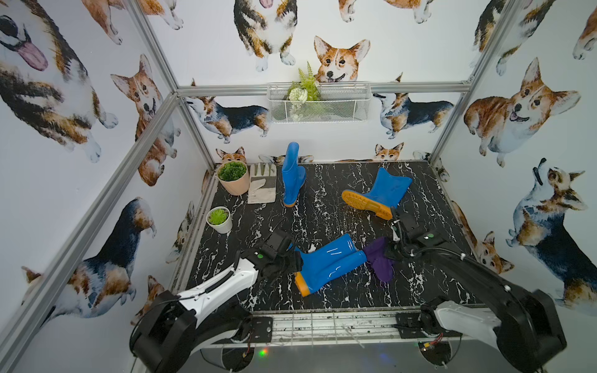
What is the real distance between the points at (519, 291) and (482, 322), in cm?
12.4
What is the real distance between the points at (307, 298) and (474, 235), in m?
0.750
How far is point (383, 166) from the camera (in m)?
1.229
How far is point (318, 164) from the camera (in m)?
1.248
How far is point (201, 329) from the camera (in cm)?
51.3
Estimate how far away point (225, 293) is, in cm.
50.6
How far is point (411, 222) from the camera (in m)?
0.676
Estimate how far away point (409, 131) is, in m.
1.138
